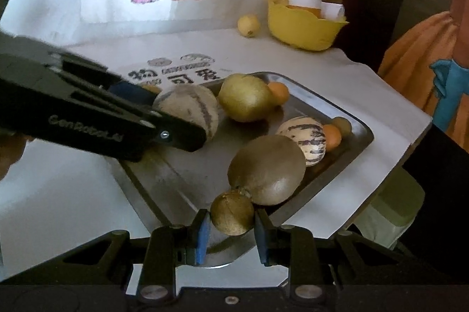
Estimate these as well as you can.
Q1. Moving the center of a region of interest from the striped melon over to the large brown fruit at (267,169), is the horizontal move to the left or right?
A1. right

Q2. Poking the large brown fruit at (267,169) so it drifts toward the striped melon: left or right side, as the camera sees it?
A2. right

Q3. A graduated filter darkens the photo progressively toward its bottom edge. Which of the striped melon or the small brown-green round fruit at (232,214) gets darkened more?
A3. the small brown-green round fruit

